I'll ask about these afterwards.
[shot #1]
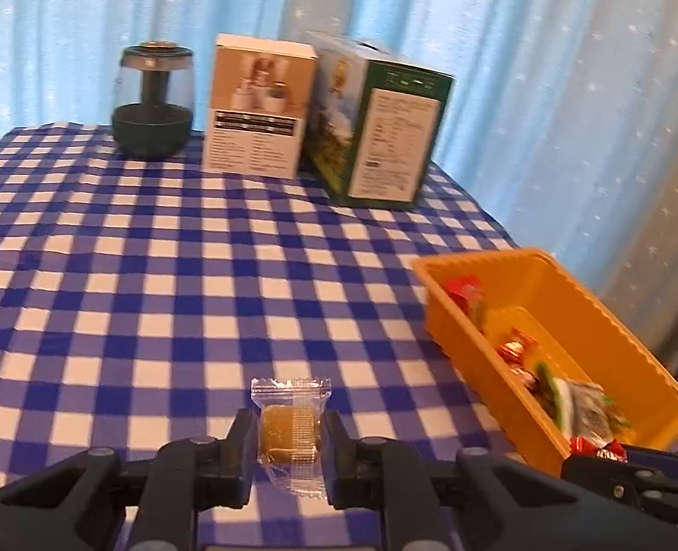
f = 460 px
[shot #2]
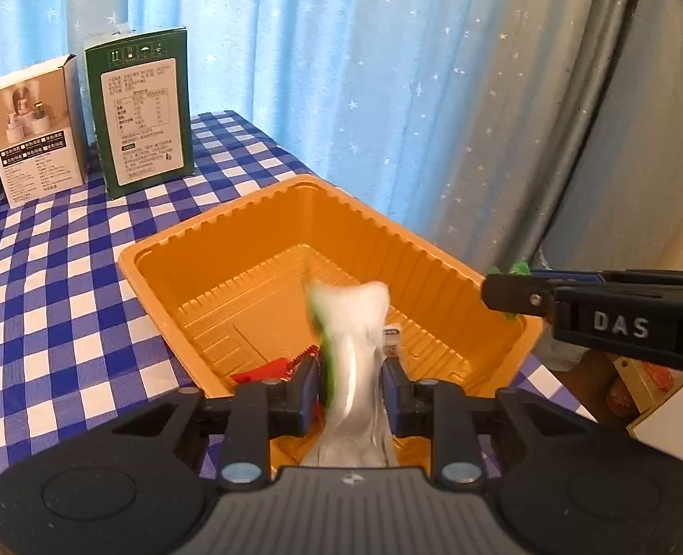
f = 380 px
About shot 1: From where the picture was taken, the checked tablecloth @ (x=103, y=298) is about 380 millimetres away.
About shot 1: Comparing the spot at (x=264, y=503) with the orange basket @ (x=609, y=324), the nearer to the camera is the spot at (x=264, y=503).
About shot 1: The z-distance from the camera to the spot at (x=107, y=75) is 821 millimetres.
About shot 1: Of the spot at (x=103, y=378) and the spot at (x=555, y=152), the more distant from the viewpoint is the spot at (x=555, y=152).
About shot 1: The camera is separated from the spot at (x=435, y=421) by 361 millimetres.
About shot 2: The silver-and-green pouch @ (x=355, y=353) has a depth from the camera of 143 millimetres.
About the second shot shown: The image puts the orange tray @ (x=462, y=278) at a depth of 290 millimetres.
